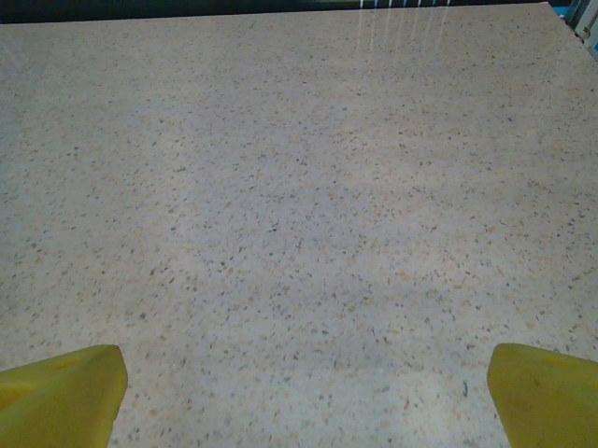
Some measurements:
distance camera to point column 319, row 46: 16.2 inches
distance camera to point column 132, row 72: 15.7 inches
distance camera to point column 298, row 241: 10.1 inches
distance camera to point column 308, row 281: 9.3 inches
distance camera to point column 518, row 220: 10.1 inches
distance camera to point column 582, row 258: 9.3 inches
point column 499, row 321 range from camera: 8.4 inches
